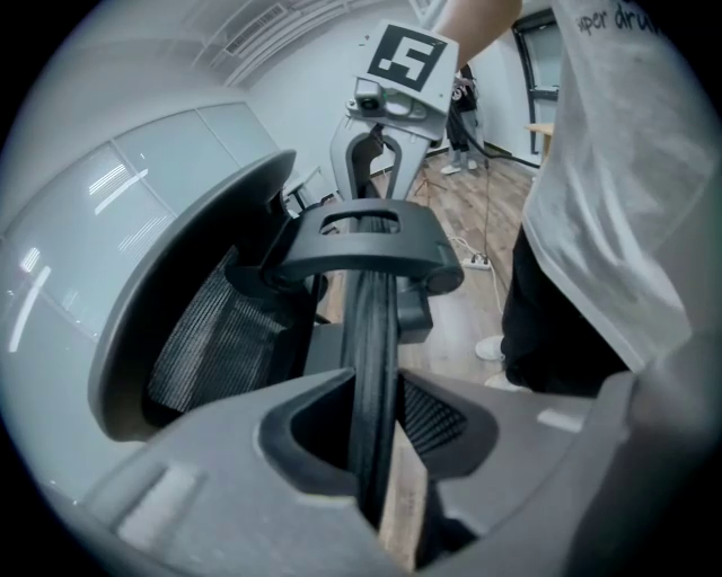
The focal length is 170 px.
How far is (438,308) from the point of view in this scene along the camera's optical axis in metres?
1.119

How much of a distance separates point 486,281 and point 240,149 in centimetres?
336.2

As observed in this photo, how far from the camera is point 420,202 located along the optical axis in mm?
1933

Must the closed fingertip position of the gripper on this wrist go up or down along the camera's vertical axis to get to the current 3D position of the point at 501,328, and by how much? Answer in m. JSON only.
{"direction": "down", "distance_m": 0.199}

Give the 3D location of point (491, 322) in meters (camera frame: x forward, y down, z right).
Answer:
(0.903, 0.221, 0.792)

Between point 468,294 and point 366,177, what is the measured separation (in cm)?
114.6

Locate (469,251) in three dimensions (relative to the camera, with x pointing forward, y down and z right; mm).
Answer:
(1240, -291, 863)

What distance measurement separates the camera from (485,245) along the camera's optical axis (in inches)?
47.33

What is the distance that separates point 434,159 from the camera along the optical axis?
254.5cm

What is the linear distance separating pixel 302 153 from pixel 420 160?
144.12 inches

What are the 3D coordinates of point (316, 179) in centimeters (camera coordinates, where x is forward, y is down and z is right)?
(304.1, -218.8, -95.7)

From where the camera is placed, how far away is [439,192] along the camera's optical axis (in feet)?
6.174

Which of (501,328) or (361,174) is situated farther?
(501,328)

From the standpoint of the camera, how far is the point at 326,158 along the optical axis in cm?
275.0

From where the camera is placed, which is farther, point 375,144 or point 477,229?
point 477,229

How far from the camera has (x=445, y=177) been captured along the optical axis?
2032mm

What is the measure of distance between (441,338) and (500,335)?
364mm

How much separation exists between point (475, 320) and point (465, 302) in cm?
14.4

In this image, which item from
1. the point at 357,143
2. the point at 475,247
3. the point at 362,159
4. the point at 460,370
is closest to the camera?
the point at 357,143

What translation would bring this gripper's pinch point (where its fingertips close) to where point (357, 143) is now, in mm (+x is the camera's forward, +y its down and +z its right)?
(42, -209, -15)

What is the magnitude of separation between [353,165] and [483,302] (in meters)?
1.175

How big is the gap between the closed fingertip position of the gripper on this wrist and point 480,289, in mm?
1231

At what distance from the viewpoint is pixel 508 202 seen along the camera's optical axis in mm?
1314

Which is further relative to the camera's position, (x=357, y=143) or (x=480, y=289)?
(x=480, y=289)

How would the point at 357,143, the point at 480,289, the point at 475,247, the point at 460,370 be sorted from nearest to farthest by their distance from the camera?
the point at 357,143 < the point at 460,370 < the point at 480,289 < the point at 475,247

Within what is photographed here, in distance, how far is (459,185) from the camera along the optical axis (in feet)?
5.886
